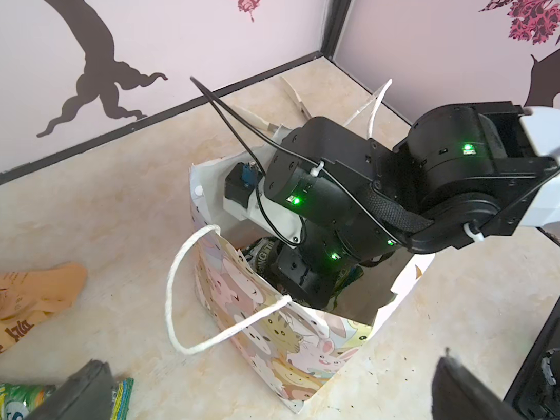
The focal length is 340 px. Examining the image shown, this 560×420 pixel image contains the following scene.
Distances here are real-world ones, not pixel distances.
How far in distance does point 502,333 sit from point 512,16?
1.735 ft

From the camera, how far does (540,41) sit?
62.3cm

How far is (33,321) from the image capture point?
0.363 metres

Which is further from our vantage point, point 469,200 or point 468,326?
point 468,326

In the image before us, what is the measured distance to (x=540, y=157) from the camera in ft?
0.687

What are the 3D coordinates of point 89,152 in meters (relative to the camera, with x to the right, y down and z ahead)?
(-0.347, -0.099, 0.608)

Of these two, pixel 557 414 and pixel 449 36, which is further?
pixel 449 36

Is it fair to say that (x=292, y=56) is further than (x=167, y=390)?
Yes

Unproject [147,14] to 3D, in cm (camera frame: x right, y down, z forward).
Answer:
(-23.3, -32.2, 57.4)

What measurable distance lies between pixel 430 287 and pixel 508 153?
1.375 feet

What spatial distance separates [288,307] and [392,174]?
0.397 feet

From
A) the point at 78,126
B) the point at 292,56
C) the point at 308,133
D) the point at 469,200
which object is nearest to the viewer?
the point at 469,200

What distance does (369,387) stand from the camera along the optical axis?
1.614 ft

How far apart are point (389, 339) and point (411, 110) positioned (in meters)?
0.565

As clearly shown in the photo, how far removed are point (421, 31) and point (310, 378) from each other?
0.735 metres

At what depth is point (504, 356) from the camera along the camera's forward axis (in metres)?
0.553

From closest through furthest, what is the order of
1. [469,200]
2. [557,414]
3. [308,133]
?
[469,200] < [308,133] < [557,414]

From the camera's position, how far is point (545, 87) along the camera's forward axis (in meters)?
0.649

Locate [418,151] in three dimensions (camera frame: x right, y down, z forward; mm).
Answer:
(98, -40, 247)

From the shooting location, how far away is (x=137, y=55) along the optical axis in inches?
24.12

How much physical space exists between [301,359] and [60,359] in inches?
12.66

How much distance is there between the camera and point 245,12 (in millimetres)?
719

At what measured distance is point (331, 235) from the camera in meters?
0.307
